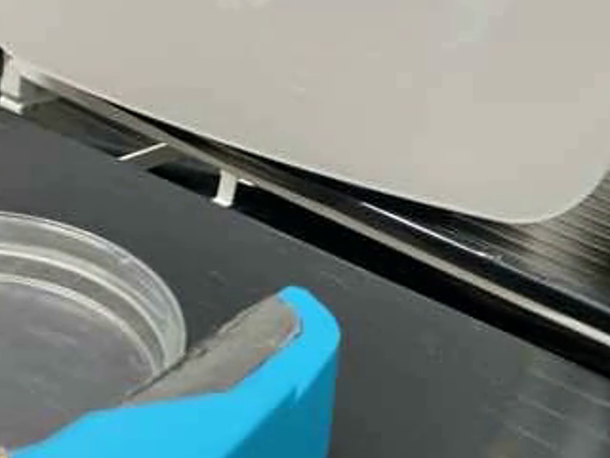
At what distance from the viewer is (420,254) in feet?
1.14

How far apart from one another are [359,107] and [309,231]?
0.200ft

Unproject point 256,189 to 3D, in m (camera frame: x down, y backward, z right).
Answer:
(-0.017, -0.379, -0.022)

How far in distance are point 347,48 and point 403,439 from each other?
17.7 centimetres

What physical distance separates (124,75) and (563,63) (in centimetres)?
17.2

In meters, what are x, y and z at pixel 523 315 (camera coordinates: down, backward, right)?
(0.032, -0.328, 0.081)

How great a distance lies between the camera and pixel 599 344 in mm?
315

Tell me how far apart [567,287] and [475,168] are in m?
0.06

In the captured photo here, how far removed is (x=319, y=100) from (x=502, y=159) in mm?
74

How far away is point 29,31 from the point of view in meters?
0.35

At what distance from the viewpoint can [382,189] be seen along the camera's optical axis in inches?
13.80

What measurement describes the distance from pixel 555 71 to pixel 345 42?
0.08 m

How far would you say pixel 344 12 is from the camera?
32.2cm

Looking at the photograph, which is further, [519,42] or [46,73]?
[46,73]

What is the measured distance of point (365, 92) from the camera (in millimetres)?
334

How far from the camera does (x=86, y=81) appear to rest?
1.178 ft

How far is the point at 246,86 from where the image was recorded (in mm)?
345

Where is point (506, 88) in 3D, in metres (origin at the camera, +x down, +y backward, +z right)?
(-0.051, -0.318, 0.073)

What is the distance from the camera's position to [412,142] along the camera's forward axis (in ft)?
1.11
